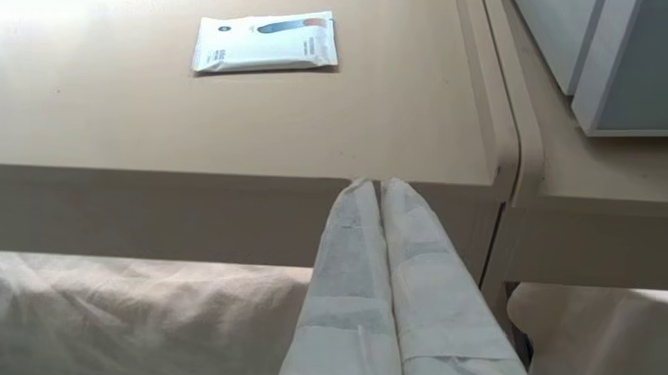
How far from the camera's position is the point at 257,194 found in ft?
1.402

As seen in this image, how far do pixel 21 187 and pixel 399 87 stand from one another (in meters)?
0.300

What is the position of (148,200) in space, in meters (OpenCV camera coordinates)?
(-0.137, 0.010, 0.437)

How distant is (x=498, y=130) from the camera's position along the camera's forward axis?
41.1 cm

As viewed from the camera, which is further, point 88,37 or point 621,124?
point 88,37

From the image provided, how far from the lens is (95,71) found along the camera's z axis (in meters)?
0.516

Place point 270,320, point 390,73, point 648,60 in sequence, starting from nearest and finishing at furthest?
point 648,60, point 390,73, point 270,320

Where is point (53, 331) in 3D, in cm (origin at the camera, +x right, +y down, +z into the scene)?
(-36.1, 18.4, 74.8)

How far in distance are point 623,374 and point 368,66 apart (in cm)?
49.6

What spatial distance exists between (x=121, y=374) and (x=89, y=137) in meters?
0.427

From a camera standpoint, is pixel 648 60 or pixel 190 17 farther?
pixel 190 17

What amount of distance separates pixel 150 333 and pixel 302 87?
404 millimetres

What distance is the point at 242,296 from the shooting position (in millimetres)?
714

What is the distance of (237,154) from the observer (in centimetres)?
43.1

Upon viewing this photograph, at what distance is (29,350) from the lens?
2.509 feet

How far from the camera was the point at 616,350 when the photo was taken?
27.30 inches

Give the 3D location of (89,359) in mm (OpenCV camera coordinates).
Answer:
(-317, 223, 754)

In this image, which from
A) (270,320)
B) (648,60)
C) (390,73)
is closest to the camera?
(648,60)

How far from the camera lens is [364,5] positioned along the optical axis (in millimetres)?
612

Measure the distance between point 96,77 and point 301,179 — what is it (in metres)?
0.218

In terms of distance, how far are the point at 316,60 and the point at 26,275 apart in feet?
1.636

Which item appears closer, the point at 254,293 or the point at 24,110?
the point at 24,110

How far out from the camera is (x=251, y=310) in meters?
0.711
